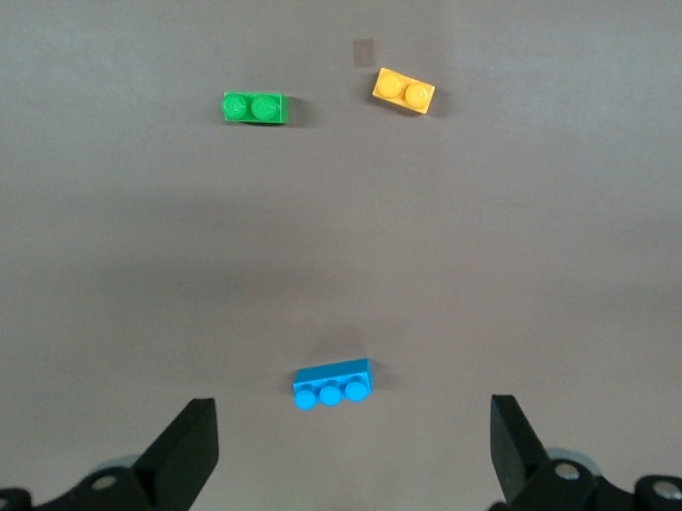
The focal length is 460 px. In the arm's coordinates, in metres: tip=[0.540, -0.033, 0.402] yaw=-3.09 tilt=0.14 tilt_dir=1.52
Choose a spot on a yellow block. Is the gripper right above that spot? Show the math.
Yellow block: at (398, 88)
Where the gripper would land: (381, 206)
Offset right in the image ≈ 0.023 m
Offset up in the image ≈ 0.135 m
Image right, in the arm's axes = (cos(yaw), sin(yaw)) = (cos(-3.09), sin(-3.09)) = (-0.999, -0.052)
Image up, in the arm's axes = (-sin(yaw), cos(yaw)) = (0.052, -0.999)
Move = offset right × image right + offset up × image up = 0.023 × (-0.999, -0.052) + 0.135 × (0.052, -0.999) = (-0.016, -0.136) m
Target = tip + move = (0.540, -0.033) + (-0.016, -0.136) = (0.524, -0.169) m
Length of the move = √((-0.016)² + (-0.136)²) = 0.137 m
Lined up (within 0.02 m)? 0.137 ≥ 0.02, so no
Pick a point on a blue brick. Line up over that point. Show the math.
Blue brick: at (327, 385)
Where the gripper would land: (381, 206)
Offset right in the image ≈ -0.069 m
Offset up in the image ≈ -0.212 m
Image right, in the arm's axes = (cos(yaw), sin(yaw)) = (cos(-3.09), sin(-3.09)) = (-0.999, -0.052)
Image up, in the arm's axes = (-sin(yaw), cos(yaw)) = (0.052, -0.999)
Move = offset right × image right + offset up × image up = -0.069 × (-0.999, -0.052) + (-0.212) × (0.052, -0.999) = (0.058, 0.215) m
Target = tip + move = (0.540, -0.033) + (0.058, 0.215) = (0.598, 0.182) m
Length of the move = √(0.058² + 0.215²) = 0.223 m
Lined up before the move (within 0.02 m)? 0.223 ≥ 0.02, so no
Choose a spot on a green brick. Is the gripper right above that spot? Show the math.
Green brick: at (242, 106)
Where the gripper would land: (381, 206)
Offset right in the image ≈ -0.143 m
Offset up in the image ≈ 0.120 m
Image right, in the arm's axes = (cos(yaw), sin(yaw)) = (cos(-3.09), sin(-3.09)) = (-0.999, -0.052)
Image up, in the arm's axes = (-sin(yaw), cos(yaw)) = (0.052, -0.999)
Move = offset right × image right + offset up × image up = -0.143 × (-0.999, -0.052) + 0.120 × (0.052, -0.999) = (0.149, -0.112) m
Target = tip + move = (0.540, -0.033) + (0.149, -0.112) = (0.689, -0.145) m
Length of the move = √(0.149² + (-0.112)²) = 0.186 m
Lined up (within 0.02 m)? 0.186 ≥ 0.02, so no
